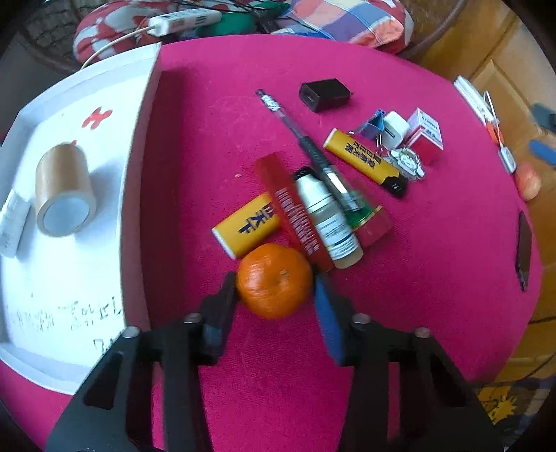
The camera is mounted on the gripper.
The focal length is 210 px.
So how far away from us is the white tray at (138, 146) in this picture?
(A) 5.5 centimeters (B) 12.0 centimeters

B

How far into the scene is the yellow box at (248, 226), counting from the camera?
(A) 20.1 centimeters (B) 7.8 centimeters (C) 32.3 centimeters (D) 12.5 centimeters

D

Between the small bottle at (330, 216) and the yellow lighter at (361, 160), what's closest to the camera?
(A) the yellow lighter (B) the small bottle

B

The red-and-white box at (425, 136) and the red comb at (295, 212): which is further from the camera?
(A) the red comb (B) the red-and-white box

B

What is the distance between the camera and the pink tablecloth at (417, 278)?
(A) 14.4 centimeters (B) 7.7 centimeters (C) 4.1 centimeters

A

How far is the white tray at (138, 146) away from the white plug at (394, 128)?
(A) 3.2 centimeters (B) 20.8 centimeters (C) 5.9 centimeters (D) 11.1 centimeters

B

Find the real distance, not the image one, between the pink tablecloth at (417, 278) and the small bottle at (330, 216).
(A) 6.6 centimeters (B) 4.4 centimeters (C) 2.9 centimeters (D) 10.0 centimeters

D

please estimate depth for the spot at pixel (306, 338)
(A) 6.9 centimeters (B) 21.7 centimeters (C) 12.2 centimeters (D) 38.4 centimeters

C

